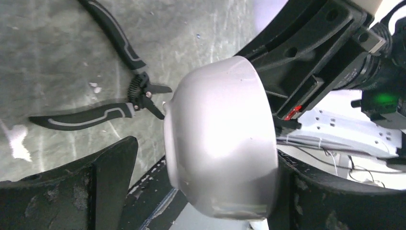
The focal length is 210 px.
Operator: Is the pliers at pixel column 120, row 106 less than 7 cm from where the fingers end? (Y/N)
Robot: N
